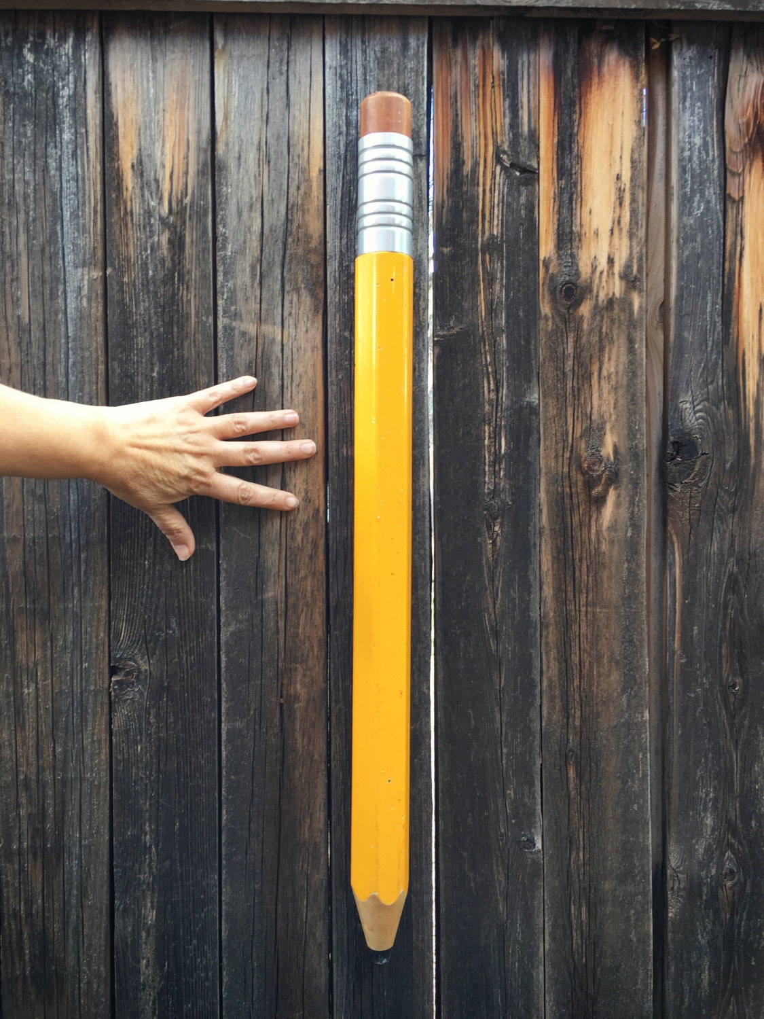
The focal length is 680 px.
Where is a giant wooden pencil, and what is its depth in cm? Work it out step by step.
Location: (381, 520)
Opposite edges: (381, 960), (387, 92)
Span in pixels = sqrt((387 - 381)^2 + (960 - 92)^2) = 868 px
Actual span ≈ 68.0 cm
Distance = focal length * actual span / span in pixels = 680 * 68.0 / 868 = 53.3 cm
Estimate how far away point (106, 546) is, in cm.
61.5
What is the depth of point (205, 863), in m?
0.607
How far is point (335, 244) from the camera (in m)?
0.612
